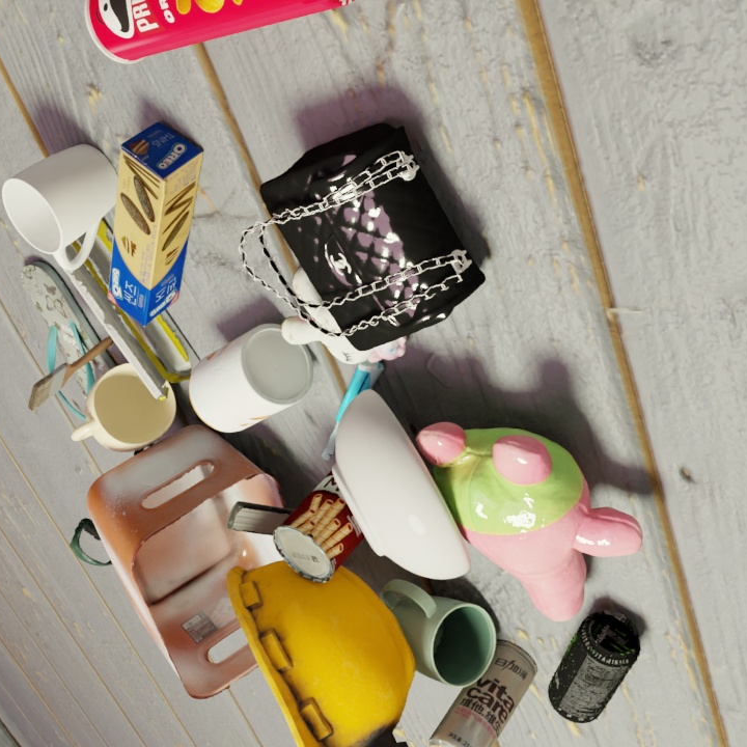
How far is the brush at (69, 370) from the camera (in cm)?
106.3
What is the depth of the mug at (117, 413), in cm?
110.2
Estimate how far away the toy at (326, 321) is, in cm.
81.6
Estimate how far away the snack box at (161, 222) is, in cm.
89.6
